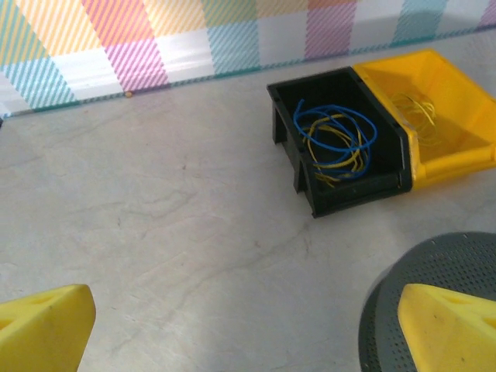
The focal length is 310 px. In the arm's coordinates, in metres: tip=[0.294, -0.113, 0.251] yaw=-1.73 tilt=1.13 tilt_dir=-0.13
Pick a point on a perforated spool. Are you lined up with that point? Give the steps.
Perforated spool: pixel (457, 261)
Spot straight below the gripper: below the picture
Gap right in the picture ≈ 0.172 m
Gap up in the picture ≈ 0.080 m
Picture right, in the arm's axes = (cos(yaw), sin(yaw)) = (cos(-1.73), sin(-1.73)) = (-0.159, -0.987)
Picture up, in the arm's axes = (-sin(yaw), cos(yaw)) = (0.987, -0.159)
Move = gap right × picture right + gap up × picture up = 0.172 × (-0.159, -0.987) + 0.080 × (0.987, -0.159) = (0.052, -0.182) m
New position = tip + move = (0.294, -0.113) + (0.052, -0.182) = (0.346, -0.295) m
Length of the move = √(0.052² + (-0.182)²) = 0.189 m
Lined up (within 0.02 m)? 0.189 ≥ 0.02, so no
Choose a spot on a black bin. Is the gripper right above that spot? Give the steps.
Black bin: pixel (339, 87)
Spot straight below the gripper: below the picture
Gap right in the picture ≈ 0.122 m
Gap up in the picture ≈ 0.337 m
Picture right, in the arm's axes = (cos(yaw), sin(yaw)) = (cos(-1.73), sin(-1.73)) = (-0.159, -0.987)
Picture up, in the arm's axes = (-sin(yaw), cos(yaw)) = (0.987, -0.159)
Move = gap right × picture right + gap up × picture up = 0.122 × (-0.159, -0.987) + 0.337 × (0.987, -0.159) = (0.313, -0.174) m
New position = tip + move = (0.294, -0.113) + (0.313, -0.174) = (0.607, -0.287) m
Length of the move = √(0.313² + (-0.174)²) = 0.358 m
Lined up (within 0.02 m)? 0.358 ≥ 0.02, so no
